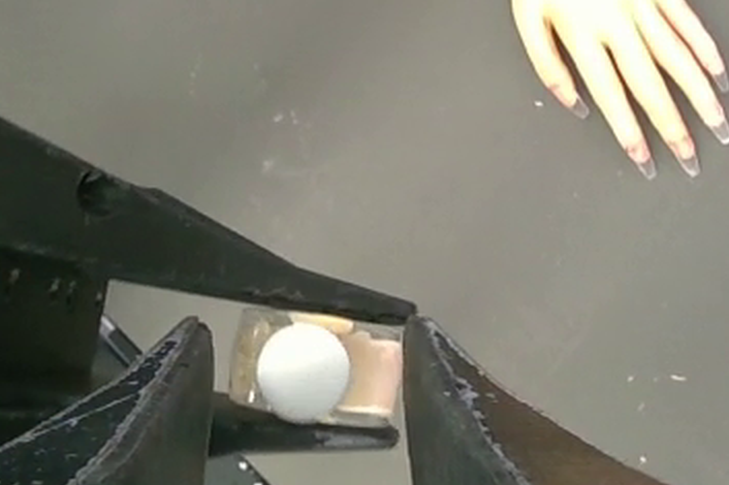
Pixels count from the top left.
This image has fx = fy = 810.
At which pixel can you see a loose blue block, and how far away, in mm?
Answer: not in the image
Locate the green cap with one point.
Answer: not in this picture
